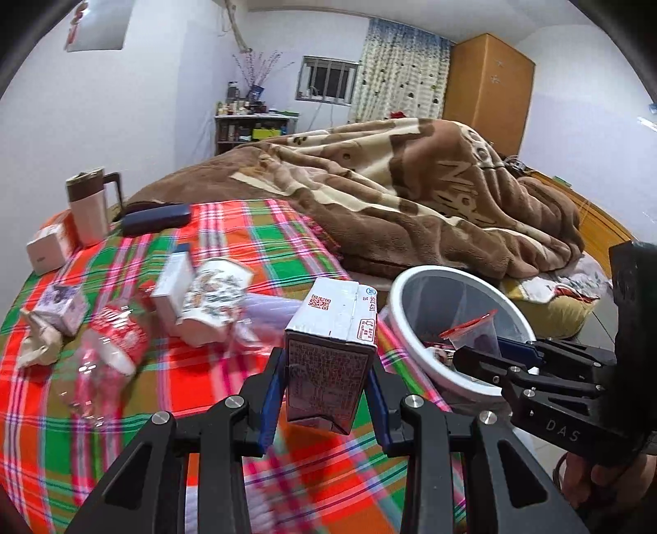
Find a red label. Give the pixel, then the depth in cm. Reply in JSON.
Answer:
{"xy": [123, 330], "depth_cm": 15.4}

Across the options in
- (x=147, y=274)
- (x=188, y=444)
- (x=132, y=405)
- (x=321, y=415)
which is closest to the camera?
(x=188, y=444)

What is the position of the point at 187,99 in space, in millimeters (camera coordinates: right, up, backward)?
(-1010, 1379, -1254)

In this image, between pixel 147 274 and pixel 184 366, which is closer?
pixel 184 366

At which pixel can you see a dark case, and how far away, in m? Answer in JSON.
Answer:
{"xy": [155, 220], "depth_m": 0.365}

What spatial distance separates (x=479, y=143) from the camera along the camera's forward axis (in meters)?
0.699

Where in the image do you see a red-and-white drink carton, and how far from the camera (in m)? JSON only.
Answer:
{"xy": [328, 353], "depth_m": 0.094}

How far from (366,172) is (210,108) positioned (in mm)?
1751

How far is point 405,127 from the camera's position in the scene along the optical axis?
0.847 m

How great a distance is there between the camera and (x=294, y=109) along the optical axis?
209.9 centimetres

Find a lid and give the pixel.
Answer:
(86,184)

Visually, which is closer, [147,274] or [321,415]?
[321,415]

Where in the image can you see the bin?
(400,303)

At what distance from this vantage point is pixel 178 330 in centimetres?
20.1

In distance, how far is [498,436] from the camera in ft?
0.174

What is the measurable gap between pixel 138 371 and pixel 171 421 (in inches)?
6.87

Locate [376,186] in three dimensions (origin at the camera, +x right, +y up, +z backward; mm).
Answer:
(183, 367, -847)

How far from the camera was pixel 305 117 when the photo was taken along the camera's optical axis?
2.142m

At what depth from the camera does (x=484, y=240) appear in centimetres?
63.3

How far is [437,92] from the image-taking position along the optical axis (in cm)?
178.3

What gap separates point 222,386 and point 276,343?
6.4cm

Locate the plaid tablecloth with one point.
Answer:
[102,430]

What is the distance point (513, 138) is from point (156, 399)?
2.527 meters
